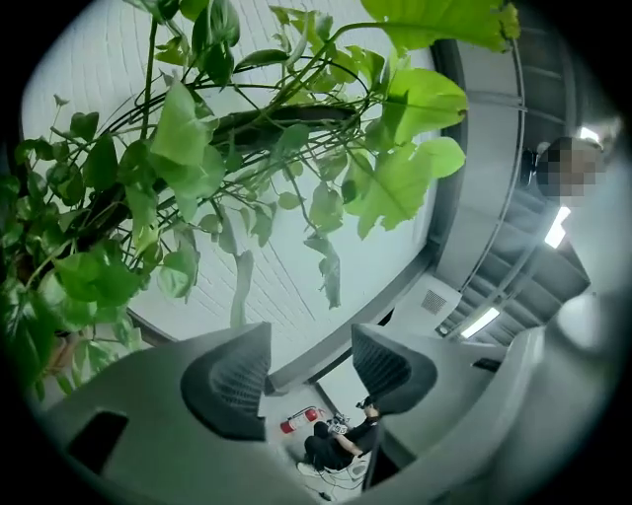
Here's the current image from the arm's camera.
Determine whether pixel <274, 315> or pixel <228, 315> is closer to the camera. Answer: pixel <228, 315>
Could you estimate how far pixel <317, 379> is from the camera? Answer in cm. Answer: 327
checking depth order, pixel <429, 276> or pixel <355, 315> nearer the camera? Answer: pixel <355, 315>
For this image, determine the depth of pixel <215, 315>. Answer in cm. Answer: 79
